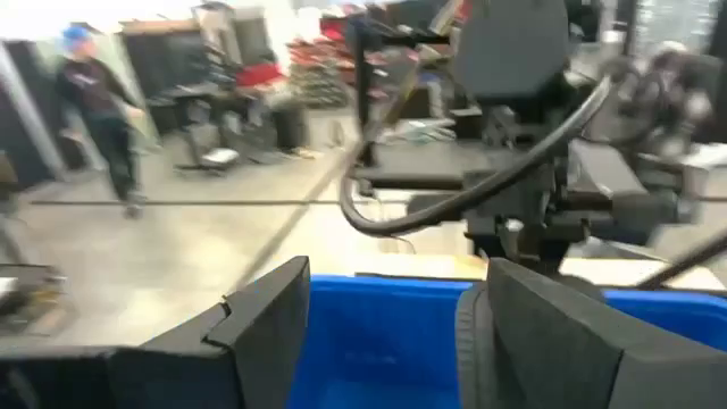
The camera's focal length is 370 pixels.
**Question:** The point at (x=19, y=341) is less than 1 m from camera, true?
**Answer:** no

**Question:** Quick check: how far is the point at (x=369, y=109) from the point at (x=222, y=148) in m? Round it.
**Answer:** Best guess: 3.6 m.

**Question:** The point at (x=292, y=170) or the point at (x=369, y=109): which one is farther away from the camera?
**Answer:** The point at (x=292, y=170).

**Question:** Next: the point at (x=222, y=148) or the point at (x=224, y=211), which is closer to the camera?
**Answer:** I'd say the point at (x=224, y=211).

